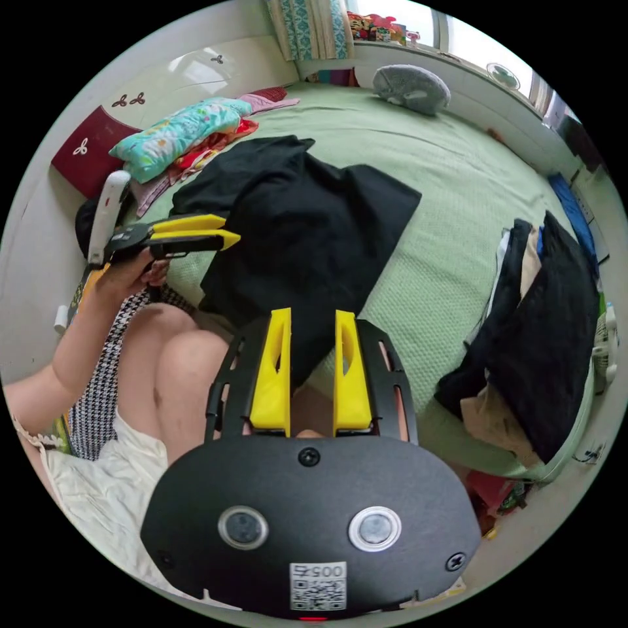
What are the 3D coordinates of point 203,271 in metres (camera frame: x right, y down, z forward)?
(-0.217, -0.087, 0.308)

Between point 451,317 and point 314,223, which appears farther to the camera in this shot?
point 314,223

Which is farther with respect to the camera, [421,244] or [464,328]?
[421,244]

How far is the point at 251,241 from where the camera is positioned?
0.27 meters

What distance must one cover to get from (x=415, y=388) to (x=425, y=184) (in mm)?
384

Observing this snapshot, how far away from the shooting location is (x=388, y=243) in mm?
239

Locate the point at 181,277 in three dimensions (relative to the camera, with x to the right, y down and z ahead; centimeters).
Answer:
(-29.0, -8.6, 32.5)

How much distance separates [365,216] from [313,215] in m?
0.08

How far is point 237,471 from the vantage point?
0.04 meters

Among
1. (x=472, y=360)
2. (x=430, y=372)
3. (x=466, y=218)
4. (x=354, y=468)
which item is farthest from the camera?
(x=466, y=218)

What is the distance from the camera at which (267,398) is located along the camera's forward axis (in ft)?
0.22

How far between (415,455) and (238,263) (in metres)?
0.31

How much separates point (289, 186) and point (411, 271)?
25.3 cm

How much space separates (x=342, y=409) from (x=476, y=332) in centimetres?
25.3

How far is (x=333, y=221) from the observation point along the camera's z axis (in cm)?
25.2

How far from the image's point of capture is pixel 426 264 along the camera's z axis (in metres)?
0.24

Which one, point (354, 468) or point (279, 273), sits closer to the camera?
point (354, 468)

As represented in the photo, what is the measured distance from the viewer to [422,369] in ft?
0.67

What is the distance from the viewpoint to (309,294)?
0.24 metres

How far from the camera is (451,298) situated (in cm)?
22.0

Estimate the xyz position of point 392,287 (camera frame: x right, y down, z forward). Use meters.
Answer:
(0.107, -0.041, 0.239)

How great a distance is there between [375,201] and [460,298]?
0.653 ft

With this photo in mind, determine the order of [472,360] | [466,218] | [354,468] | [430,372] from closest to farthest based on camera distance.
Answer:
[354,468] < [472,360] < [430,372] < [466,218]
